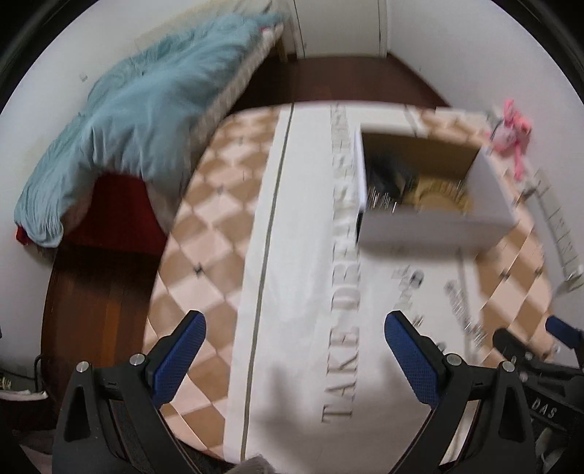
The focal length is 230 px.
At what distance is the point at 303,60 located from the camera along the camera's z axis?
1.61 meters

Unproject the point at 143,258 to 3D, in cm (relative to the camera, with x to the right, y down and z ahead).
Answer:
(-66.4, 4.6, 83.2)

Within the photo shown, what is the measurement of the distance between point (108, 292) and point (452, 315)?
1.22 m

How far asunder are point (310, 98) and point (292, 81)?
0.37 metres

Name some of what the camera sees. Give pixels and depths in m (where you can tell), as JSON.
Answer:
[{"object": "box", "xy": [431, 226], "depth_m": 0.178}, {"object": "chain", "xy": [464, 310]}, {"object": "rumpled teal duvet", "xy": [139, 120], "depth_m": 0.272}]

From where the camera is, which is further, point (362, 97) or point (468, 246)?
point (362, 97)

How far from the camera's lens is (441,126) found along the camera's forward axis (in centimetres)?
30.8

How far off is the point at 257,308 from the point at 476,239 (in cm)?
24.6

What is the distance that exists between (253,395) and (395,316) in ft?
0.53

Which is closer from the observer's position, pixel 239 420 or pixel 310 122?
pixel 239 420

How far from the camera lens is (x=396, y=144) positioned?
230 mm

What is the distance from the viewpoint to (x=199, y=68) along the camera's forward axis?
378 millimetres

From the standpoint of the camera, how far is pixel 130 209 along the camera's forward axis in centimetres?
40.9

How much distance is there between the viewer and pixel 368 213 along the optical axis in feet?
0.58

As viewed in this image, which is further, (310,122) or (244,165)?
(310,122)

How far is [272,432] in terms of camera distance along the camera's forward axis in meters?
0.16

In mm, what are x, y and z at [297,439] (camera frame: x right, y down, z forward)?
(3, 181, 155)

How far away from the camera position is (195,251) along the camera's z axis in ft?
0.86
